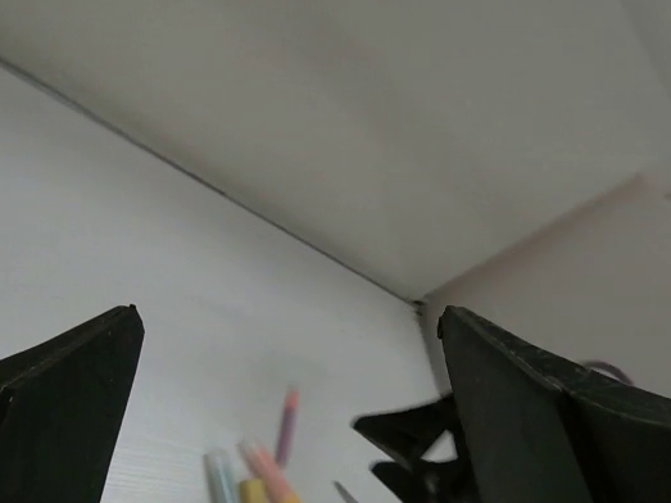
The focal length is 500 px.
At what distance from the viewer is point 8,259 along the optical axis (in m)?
0.44

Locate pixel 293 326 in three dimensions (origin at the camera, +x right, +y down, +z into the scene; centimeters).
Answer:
(-6.1, 10.7, 71.1)

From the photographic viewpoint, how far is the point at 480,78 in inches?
27.10

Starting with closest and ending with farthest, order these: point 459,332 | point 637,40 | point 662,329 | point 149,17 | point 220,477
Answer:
point 459,332
point 220,477
point 149,17
point 637,40
point 662,329

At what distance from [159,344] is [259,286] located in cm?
20.6

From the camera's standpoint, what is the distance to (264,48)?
0.61 m

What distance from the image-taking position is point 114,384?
12.7cm

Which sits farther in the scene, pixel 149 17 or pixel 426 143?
pixel 426 143

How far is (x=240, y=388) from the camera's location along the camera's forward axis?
573mm

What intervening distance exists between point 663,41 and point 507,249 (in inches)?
16.81

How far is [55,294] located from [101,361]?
0.39 m

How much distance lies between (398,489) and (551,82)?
1.858 ft

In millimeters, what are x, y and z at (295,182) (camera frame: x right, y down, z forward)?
(-63, -106, 782)

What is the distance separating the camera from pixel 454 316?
0.14m

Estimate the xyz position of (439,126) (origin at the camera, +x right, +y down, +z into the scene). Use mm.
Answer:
(150, -181, 739)

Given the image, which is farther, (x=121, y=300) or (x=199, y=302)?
(x=199, y=302)

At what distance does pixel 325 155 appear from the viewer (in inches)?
29.51

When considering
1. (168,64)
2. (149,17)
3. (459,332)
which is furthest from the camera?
(168,64)

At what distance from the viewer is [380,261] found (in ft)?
3.15

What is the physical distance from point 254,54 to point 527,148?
0.44 m

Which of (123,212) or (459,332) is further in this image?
(123,212)

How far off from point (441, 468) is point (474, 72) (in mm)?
498

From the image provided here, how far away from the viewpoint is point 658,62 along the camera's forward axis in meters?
0.71
